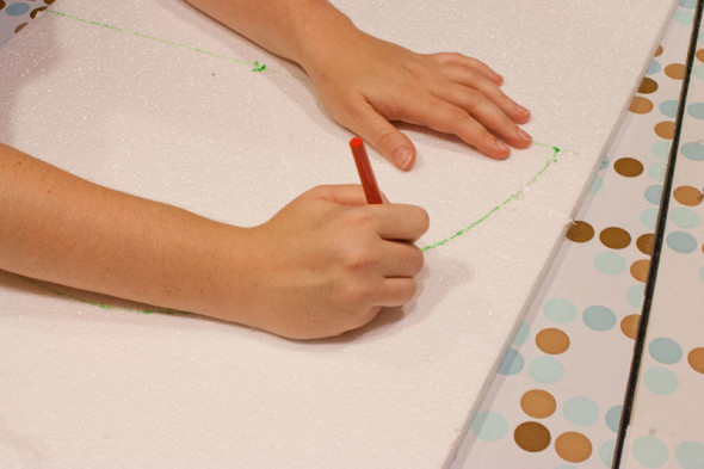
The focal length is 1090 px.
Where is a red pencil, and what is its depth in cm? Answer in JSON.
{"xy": [365, 172], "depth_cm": 79.0}
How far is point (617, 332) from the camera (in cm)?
82.6
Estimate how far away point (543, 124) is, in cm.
93.5
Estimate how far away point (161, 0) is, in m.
1.068
